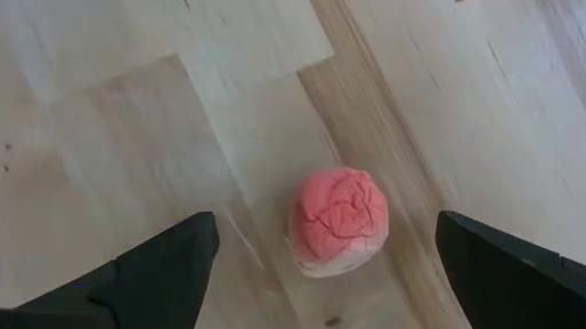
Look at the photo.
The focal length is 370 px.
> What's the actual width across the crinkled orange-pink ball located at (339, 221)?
2.8cm
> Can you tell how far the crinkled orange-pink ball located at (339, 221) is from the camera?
9.6cm
